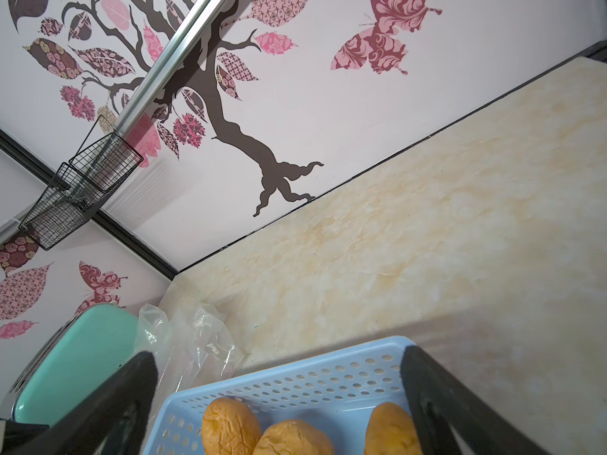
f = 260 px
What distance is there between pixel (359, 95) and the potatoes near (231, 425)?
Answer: 54.3 cm
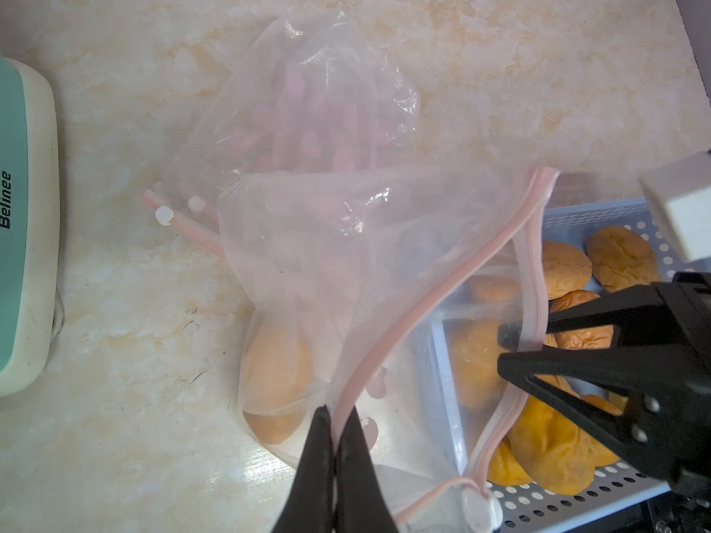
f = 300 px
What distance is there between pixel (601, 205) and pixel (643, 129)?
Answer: 27.1 cm
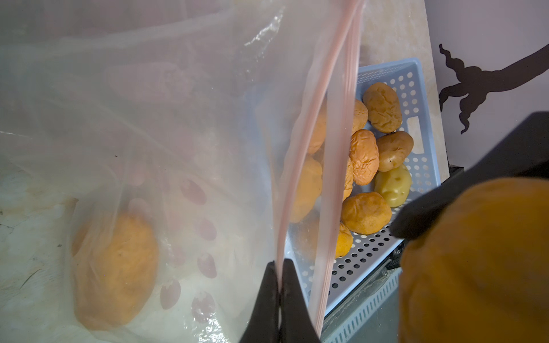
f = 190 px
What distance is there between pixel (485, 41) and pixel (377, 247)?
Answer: 60.7 cm
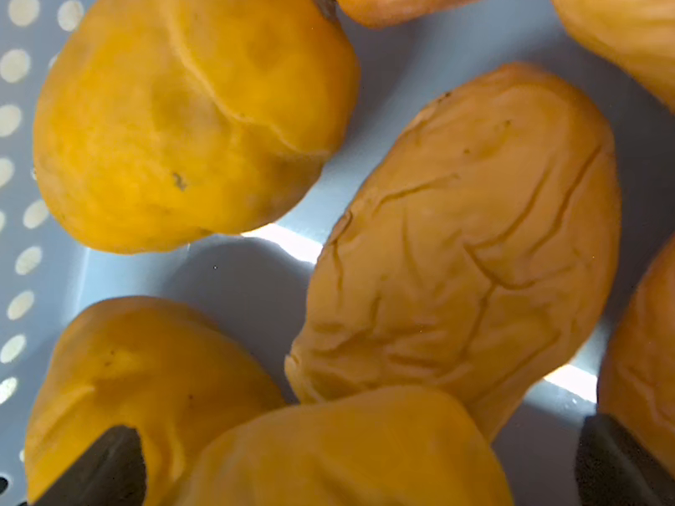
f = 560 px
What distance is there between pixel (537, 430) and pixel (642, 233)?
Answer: 5.7 cm
